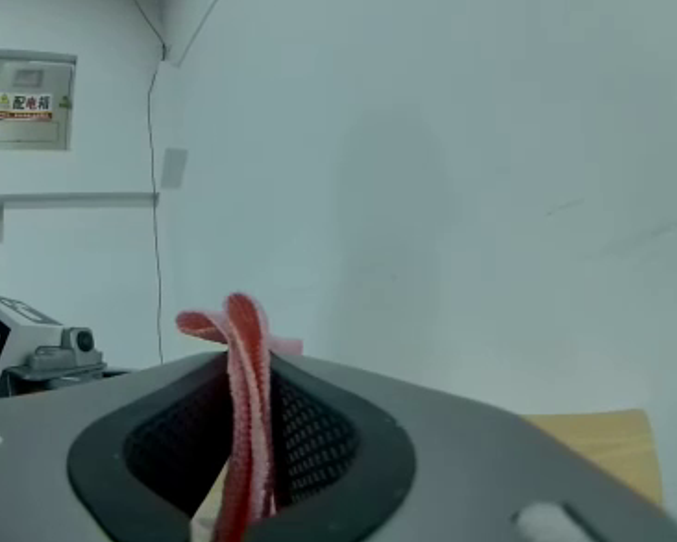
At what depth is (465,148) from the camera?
42.7cm

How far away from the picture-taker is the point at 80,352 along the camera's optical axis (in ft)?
0.498

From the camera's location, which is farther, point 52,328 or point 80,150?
point 80,150

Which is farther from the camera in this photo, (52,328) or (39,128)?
(39,128)

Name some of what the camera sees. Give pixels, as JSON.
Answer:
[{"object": "cloth", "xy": [246, 433]}]

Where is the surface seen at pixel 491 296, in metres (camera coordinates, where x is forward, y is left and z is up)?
(0.454, -0.243, -0.046)

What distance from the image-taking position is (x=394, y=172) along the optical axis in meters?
0.510

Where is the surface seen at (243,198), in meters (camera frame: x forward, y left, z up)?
(0.790, 0.283, 0.217)

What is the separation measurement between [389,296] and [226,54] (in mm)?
921

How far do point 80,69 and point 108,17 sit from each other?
444 millimetres

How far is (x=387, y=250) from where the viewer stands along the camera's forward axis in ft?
1.817

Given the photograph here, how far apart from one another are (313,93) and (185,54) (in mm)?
873

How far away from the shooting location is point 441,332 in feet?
1.695

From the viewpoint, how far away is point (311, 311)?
27.55 inches

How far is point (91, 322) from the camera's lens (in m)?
0.817

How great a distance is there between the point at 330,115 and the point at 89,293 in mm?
1082

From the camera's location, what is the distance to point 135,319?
95.2 centimetres

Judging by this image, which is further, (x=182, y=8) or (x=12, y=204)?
(x=182, y=8)
